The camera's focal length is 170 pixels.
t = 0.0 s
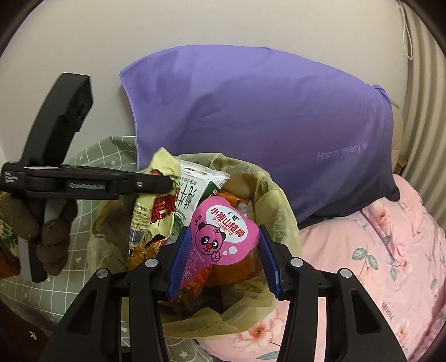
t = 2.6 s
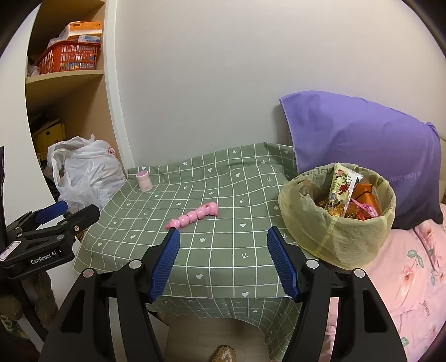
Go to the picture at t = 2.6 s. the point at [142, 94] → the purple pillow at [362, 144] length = 0.765 m.
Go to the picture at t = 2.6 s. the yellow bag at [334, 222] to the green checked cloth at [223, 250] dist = 0.230 m.
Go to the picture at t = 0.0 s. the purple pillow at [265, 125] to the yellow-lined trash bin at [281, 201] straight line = 0.227 m.
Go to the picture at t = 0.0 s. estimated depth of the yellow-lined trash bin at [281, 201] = 0.150 m.
